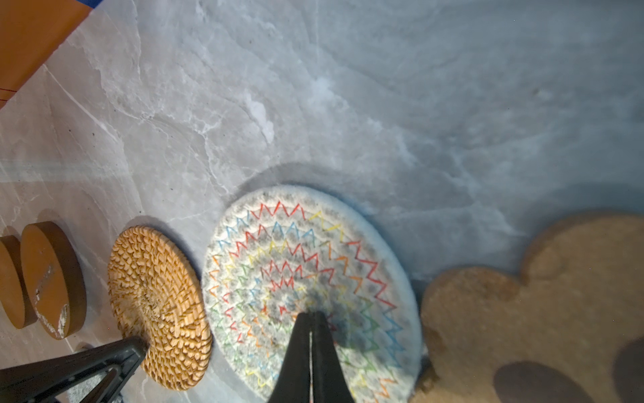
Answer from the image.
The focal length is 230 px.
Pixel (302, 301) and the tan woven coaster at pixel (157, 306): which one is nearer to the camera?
Pixel (302, 301).
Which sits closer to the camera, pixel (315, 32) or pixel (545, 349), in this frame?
Pixel (545, 349).
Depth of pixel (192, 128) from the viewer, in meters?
0.124 metres.
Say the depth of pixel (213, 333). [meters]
0.125 metres.
